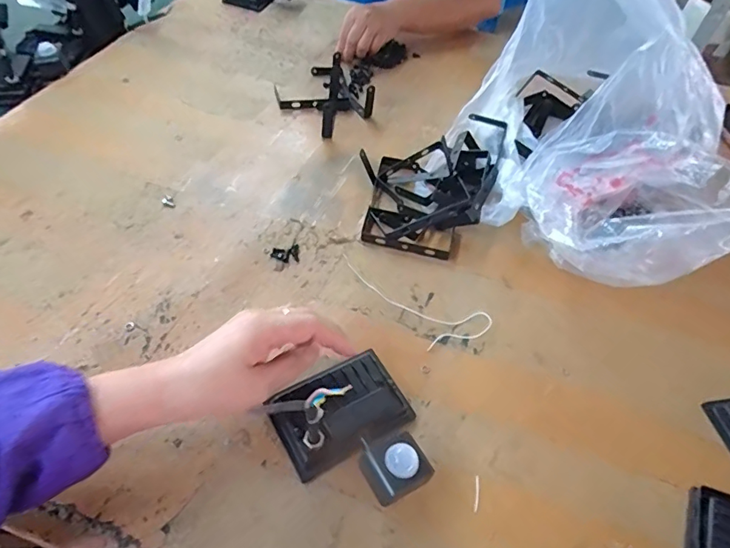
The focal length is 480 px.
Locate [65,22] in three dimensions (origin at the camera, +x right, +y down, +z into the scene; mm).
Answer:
(-497, -417, 797)

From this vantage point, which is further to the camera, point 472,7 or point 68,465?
point 472,7

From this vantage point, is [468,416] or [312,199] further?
[312,199]

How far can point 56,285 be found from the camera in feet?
1.55

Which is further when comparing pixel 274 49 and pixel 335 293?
pixel 274 49

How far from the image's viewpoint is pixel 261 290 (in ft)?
1.60

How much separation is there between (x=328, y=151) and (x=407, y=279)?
0.24 m

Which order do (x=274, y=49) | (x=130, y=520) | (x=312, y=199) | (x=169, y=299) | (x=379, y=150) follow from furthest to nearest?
(x=274, y=49) > (x=379, y=150) > (x=312, y=199) > (x=169, y=299) > (x=130, y=520)

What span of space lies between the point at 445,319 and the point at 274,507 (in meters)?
0.23

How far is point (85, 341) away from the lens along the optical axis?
1.429 feet

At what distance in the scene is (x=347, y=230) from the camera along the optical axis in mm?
551

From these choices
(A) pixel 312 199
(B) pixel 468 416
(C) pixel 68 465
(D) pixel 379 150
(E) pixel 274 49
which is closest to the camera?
(C) pixel 68 465

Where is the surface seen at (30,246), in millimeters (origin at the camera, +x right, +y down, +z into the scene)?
(-348, -29, 498)

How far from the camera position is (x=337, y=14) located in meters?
0.92

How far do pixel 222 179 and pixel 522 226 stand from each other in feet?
1.20

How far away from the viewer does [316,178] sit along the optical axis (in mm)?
604

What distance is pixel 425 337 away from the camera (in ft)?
1.54

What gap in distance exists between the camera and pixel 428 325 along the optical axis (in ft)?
1.57

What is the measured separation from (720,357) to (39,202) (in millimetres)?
757

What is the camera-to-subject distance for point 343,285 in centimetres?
50.2

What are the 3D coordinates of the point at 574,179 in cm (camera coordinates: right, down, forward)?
(23.6, -10.6, 54.0)

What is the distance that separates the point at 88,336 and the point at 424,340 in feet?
1.02

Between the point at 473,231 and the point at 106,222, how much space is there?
0.41 meters
